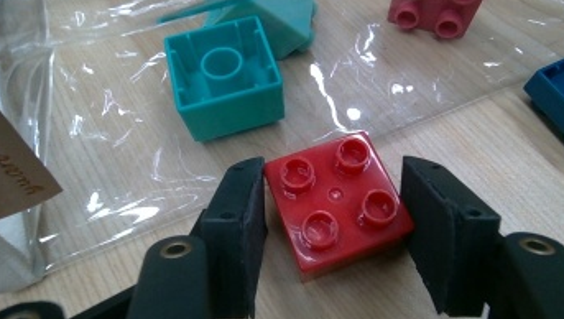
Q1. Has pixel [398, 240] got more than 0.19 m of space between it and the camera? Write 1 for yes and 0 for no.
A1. 0

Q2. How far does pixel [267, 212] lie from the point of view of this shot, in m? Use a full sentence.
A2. In this image, the depth of pixel [267, 212] is roughly 0.109 m.

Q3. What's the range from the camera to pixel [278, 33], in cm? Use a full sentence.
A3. The camera sees pixel [278, 33] at a depth of 12.8 cm.

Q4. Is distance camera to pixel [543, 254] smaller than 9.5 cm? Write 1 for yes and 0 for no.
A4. 1

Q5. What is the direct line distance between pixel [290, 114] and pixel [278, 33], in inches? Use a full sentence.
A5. distance from pixel [290, 114] to pixel [278, 33] is roughly 1.1 in

